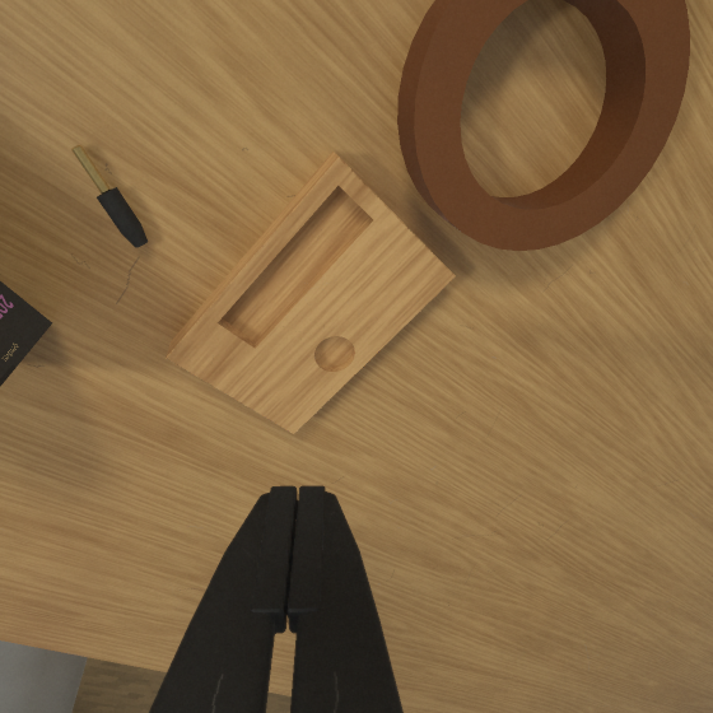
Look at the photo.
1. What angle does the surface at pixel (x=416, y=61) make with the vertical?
About 1°.
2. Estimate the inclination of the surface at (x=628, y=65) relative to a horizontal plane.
About 90°.
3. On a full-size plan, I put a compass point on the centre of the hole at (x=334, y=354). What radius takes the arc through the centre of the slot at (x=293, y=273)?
About 46 mm.
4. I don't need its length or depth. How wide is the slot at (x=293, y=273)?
About 21 mm.
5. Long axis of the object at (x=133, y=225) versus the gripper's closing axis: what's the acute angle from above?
About 68°.
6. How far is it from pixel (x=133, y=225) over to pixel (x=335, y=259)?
About 83 mm.
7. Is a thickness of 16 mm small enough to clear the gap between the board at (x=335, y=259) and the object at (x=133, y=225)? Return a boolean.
True
